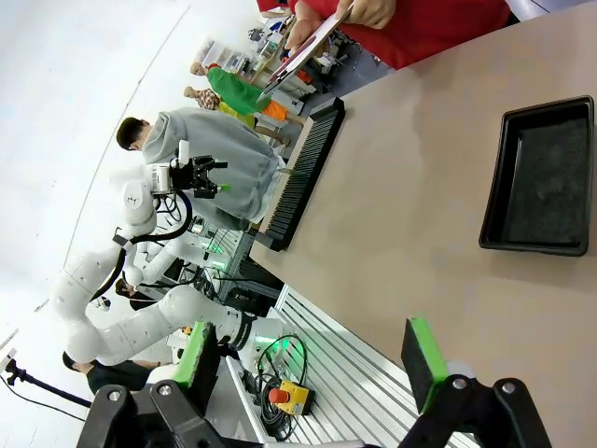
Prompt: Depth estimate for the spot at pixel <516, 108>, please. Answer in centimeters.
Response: 38.7 cm

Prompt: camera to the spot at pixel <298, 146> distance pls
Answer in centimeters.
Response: 122.2 cm

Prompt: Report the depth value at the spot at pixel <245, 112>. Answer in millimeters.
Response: 4126 mm

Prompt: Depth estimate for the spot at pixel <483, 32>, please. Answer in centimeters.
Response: 58.7 cm

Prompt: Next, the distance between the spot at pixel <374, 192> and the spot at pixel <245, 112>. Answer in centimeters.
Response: 385.6 cm

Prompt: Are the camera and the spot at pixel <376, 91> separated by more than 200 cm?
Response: no

